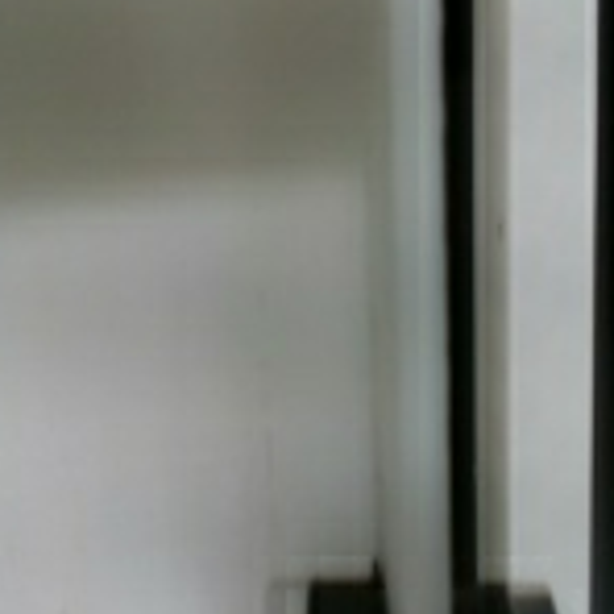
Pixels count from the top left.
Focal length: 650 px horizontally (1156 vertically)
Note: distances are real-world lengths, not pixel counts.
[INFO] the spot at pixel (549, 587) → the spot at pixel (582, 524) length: 1.2 centimetres
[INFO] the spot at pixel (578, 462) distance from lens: 15.1 centimetres
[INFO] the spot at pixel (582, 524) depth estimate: 15.3 centimetres
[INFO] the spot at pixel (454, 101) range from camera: 15.4 centimetres
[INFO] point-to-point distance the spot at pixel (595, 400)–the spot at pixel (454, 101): 6.8 centimetres
